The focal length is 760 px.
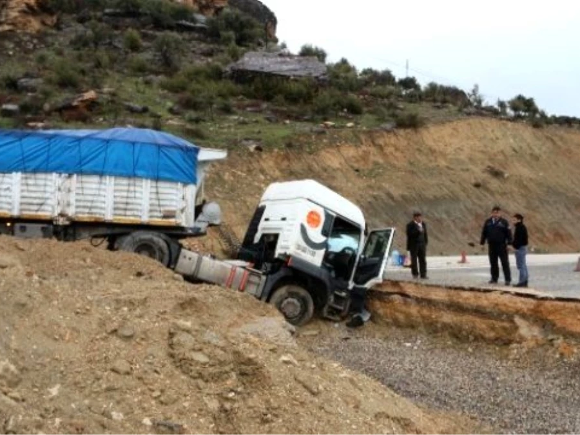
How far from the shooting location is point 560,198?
39.7 meters

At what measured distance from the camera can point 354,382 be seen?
7947 millimetres

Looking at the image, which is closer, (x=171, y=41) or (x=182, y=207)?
(x=182, y=207)

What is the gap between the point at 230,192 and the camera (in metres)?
26.6

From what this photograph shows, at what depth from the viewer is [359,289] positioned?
13.6 meters

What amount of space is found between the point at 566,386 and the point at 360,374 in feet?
10.6

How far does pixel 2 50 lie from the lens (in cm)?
3898

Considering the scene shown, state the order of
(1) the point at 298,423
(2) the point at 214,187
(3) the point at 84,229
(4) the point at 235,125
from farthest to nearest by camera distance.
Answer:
(4) the point at 235,125
(2) the point at 214,187
(3) the point at 84,229
(1) the point at 298,423

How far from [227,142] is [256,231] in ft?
51.8

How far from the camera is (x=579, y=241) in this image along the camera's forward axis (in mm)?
37134

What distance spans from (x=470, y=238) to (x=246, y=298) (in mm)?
22990

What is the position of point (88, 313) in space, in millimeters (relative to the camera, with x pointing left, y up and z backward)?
(1868, -891, -7165)

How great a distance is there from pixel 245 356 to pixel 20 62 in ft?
112

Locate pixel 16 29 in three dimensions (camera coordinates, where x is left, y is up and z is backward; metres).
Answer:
(14.84, 10.21, -42.03)

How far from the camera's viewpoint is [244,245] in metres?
14.2

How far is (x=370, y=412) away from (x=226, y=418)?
5.34ft

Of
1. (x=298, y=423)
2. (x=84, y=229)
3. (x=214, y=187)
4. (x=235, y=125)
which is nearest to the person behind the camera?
(x=298, y=423)

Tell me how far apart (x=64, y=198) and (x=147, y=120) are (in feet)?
53.5

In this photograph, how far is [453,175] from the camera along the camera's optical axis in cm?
3654

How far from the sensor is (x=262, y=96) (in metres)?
36.5

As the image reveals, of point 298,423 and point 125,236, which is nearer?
point 298,423

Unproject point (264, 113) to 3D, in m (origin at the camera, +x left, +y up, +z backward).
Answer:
(1.14, 4.64, -34.28)
